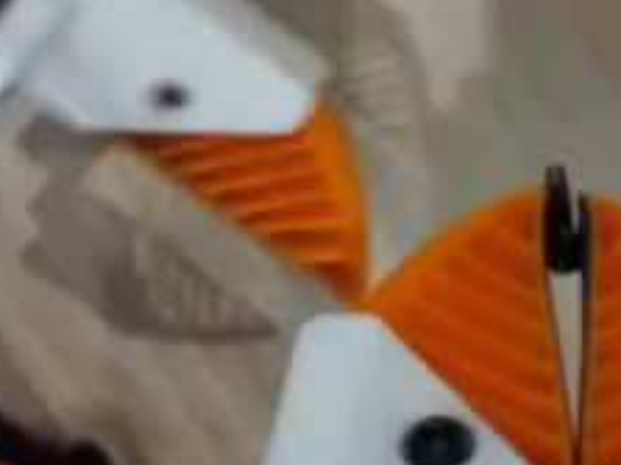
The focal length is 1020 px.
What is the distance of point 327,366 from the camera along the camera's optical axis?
158 mm

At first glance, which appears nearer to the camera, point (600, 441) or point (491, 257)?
point (600, 441)

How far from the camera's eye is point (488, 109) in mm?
410

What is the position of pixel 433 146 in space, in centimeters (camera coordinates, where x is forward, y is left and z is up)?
(41.9, -5.0, 3.5)

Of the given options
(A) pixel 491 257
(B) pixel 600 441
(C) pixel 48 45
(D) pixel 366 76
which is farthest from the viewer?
(D) pixel 366 76

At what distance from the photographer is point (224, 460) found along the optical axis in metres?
0.48

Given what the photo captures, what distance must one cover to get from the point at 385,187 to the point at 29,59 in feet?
0.71

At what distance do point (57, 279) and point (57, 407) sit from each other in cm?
6.0

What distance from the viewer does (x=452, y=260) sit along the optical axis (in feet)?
0.57

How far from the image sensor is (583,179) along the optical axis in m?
0.41

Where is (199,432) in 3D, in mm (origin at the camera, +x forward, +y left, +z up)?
(479, 46, -88)

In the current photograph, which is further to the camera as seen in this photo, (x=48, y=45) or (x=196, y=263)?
(x=196, y=263)

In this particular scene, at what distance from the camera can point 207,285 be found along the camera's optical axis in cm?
45.5

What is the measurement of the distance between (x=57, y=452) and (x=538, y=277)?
18.1 centimetres

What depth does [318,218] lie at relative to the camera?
0.26 meters

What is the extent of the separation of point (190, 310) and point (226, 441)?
63mm

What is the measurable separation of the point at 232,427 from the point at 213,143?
247 mm

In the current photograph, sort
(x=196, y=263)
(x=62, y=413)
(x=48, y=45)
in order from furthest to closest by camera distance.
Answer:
(x=62, y=413)
(x=196, y=263)
(x=48, y=45)

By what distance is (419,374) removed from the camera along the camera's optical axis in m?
0.15

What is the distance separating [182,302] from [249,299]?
0.03 meters

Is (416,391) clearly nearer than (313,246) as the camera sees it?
Yes

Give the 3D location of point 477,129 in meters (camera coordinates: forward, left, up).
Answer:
(0.414, -0.068, 0.042)

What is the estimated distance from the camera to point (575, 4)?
0.39m
